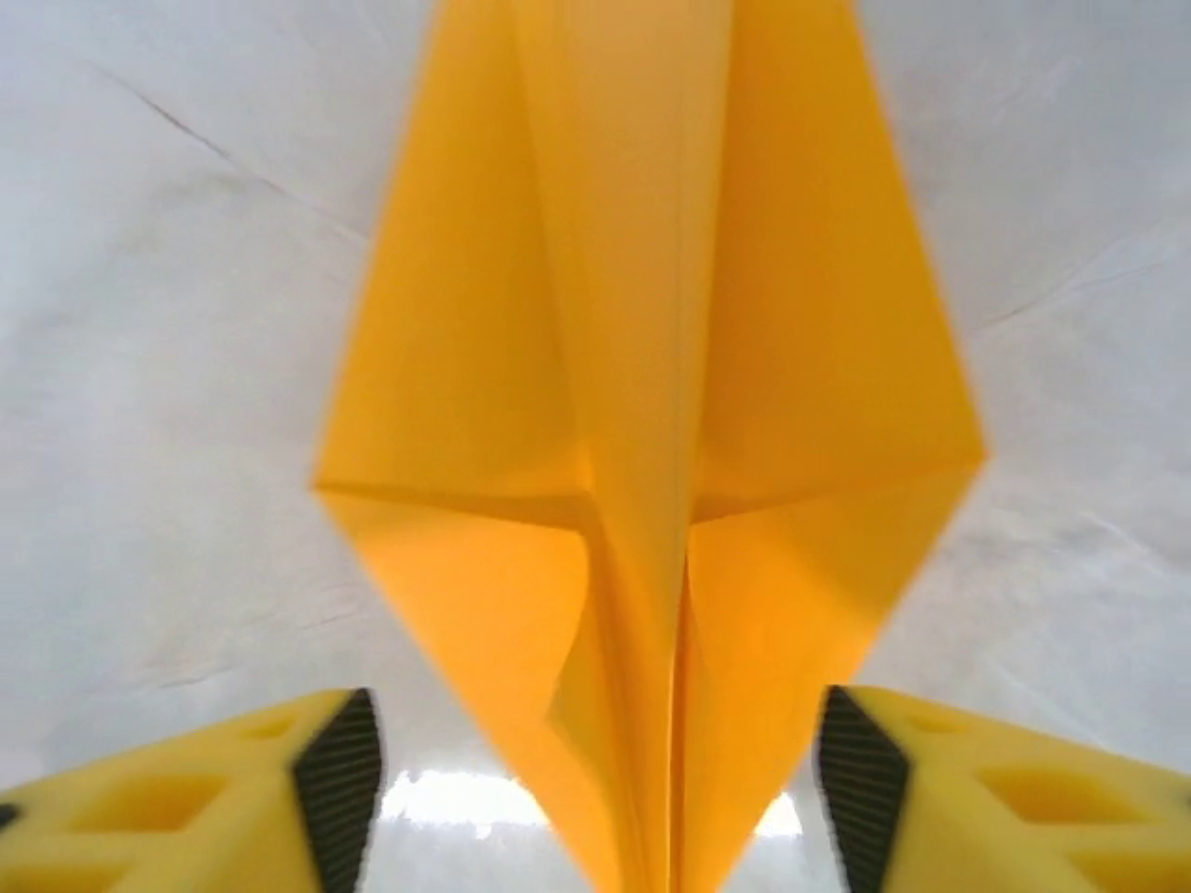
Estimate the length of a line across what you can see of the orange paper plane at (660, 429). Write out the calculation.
Physical size ≈ 12.1 cm
Opposite edges: (350, 347), (951, 506)
Apparent size = √((951 - 350)² + (506 - 347)²) = 622 px
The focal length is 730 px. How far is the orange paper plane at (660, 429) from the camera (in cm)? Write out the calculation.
Depth = focal length × physical size / apparent size = 730 × 12.1 / 622 = 14.2 cm
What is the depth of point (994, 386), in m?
0.14
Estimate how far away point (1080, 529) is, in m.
0.14
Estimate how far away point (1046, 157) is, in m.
0.13
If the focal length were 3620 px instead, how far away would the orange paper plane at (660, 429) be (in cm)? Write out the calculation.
Depth = focal length × physical size / apparent size = 3620 × 12.1 / 622 = 70.4 cm
